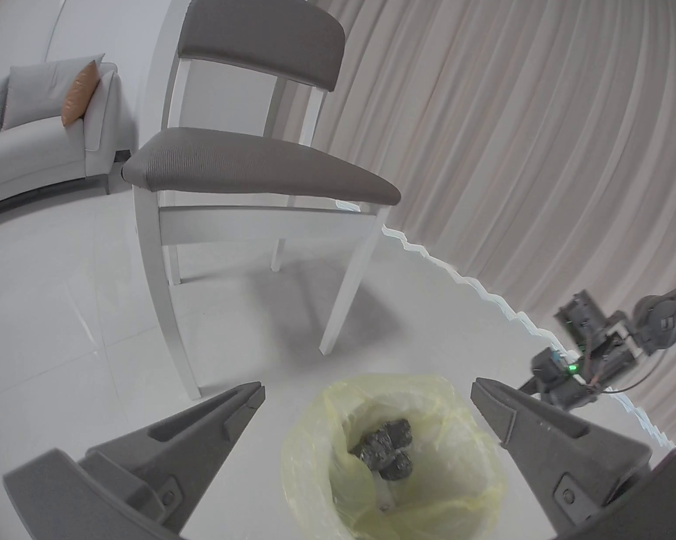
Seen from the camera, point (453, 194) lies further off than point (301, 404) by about 73.1 centimeters.
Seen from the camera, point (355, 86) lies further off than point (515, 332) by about 42.4 centimeters.
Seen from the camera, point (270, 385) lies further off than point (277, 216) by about 19.6 centimeters.
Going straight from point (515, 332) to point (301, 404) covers 110.0 centimeters.
